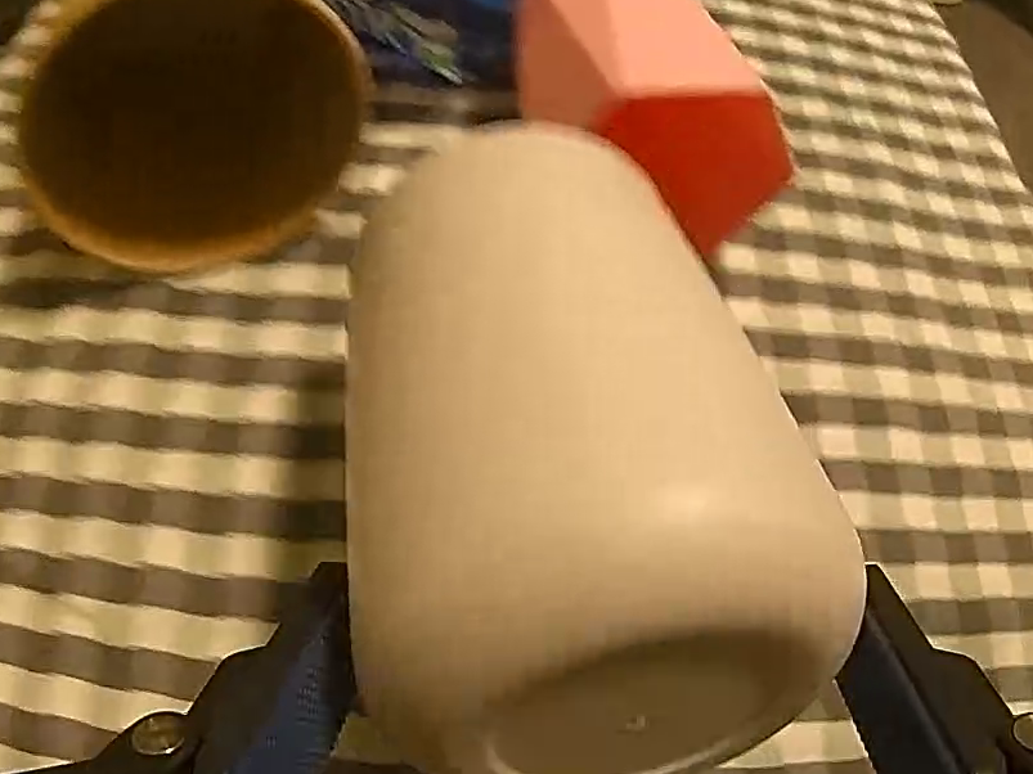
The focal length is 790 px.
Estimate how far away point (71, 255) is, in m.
0.187
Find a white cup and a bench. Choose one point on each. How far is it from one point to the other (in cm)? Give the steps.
White cup: pixel (576, 445), depth ≈ 8.7 cm
Bench: pixel (885, 214), depth ≈ 24.4 cm
Difference across the image ≈ 11.4 cm
Depth difference = 24.4 − 8.7 = 15.7 cm
Total distance = √(difference across the image² + depth difference²) = √(11.4² + 15.7²) = 19.4 cm
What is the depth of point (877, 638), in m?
0.093
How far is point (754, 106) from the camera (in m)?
0.178
